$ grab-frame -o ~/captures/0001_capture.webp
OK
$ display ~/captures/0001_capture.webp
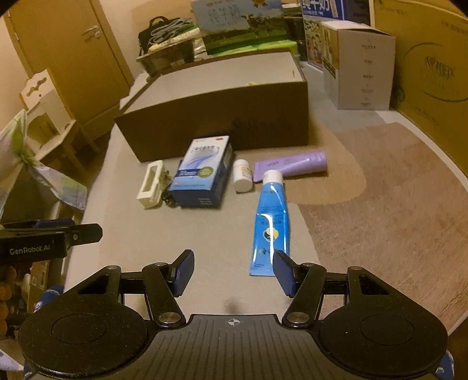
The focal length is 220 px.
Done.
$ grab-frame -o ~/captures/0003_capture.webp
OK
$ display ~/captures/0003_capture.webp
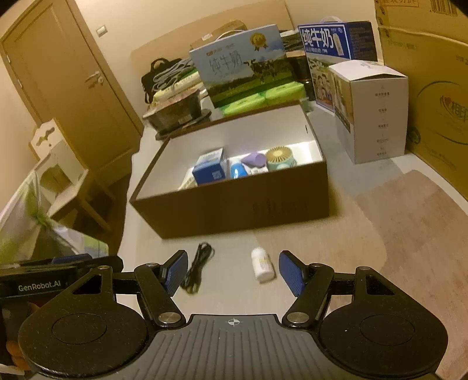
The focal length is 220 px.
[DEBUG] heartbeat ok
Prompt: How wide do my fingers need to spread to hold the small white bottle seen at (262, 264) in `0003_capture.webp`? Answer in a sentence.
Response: From the image, the width of the small white bottle seen at (262, 264) in `0003_capture.webp` is estimated at 2.8 cm.

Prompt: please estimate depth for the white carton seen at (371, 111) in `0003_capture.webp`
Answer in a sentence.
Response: The range from the camera to the white carton seen at (371, 111) in `0003_capture.webp` is 31.9 cm.

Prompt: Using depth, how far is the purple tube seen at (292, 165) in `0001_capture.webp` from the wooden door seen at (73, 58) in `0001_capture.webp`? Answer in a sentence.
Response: Between the purple tube seen at (292, 165) in `0001_capture.webp` and the wooden door seen at (73, 58) in `0001_capture.webp`, the distance is 206.3 cm.

